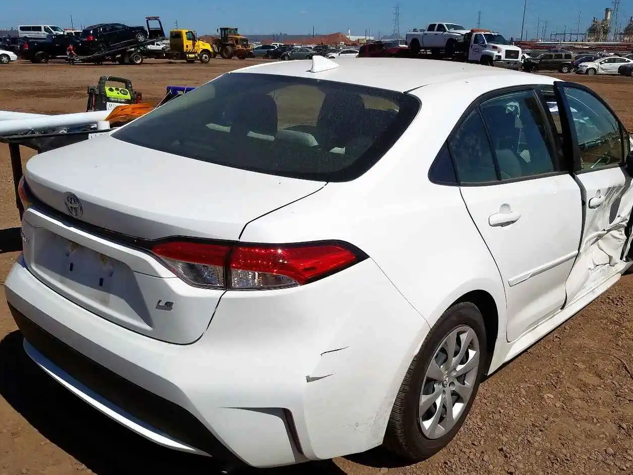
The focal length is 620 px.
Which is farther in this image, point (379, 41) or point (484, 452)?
point (379, 41)

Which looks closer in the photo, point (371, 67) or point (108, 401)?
point (108, 401)

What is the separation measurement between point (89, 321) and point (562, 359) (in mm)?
2771

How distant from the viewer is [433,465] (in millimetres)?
2795

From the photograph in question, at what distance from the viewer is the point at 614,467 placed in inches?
109

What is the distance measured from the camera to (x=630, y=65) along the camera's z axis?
3978 centimetres

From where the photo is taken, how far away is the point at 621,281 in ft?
16.3

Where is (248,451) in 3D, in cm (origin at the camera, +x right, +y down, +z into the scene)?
(-24, 75, 218)

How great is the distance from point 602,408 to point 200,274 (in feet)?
7.76

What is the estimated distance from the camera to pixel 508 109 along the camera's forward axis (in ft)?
10.6

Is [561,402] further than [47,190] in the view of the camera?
Yes

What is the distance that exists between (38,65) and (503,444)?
38151 mm

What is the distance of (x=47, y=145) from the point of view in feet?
16.1

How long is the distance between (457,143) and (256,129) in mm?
922

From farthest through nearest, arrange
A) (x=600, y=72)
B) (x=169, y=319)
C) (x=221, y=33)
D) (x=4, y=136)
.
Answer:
(x=221, y=33)
(x=600, y=72)
(x=4, y=136)
(x=169, y=319)

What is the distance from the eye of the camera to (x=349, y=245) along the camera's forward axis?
2.18 metres

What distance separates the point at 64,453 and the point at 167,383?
3.52ft

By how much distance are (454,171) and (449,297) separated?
582 millimetres

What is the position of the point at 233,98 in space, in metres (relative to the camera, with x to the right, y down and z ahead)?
(-0.42, -0.71, 3.24)

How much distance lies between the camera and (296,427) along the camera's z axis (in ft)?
7.07

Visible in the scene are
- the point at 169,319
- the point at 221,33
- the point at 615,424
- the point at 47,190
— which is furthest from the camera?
the point at 221,33

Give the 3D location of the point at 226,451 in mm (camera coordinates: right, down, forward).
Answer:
(-315, 747, 2173)

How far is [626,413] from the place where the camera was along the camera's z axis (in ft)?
10.5
